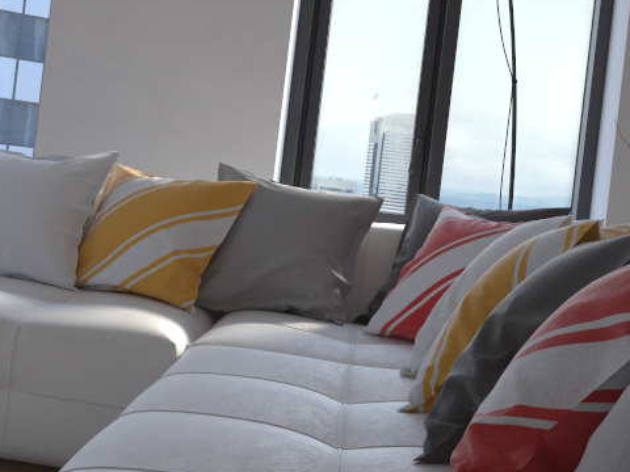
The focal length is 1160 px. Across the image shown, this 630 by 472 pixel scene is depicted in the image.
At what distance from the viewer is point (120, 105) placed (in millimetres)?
4704

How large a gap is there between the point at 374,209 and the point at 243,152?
1.11m

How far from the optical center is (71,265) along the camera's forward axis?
351 cm

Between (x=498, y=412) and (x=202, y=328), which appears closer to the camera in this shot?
(x=498, y=412)

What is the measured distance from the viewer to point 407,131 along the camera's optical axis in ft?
16.8

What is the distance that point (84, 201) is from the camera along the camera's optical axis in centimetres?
362

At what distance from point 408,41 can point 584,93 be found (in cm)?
78

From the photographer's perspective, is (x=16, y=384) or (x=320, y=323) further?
(x=320, y=323)

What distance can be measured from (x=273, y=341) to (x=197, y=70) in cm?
199

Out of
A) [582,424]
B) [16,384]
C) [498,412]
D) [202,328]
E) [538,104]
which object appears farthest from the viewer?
[538,104]

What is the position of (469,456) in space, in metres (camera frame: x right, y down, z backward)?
(0.19, 0.28, -1.51)

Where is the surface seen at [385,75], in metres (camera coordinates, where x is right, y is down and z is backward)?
(0.31, -0.71, -5.11)

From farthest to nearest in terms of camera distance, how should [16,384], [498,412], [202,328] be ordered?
[202,328], [16,384], [498,412]

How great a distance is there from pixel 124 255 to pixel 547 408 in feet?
7.12

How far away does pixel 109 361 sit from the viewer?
288 centimetres

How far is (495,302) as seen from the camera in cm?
224

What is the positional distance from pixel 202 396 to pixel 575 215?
3139 mm

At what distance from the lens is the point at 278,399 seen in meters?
2.20

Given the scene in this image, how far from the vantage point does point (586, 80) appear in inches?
200

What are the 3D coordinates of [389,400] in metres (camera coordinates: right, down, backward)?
(0.15, 0.34, -2.44)

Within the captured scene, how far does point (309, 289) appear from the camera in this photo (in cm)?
349

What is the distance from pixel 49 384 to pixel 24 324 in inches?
6.6

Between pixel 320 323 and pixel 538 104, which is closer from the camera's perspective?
pixel 320 323
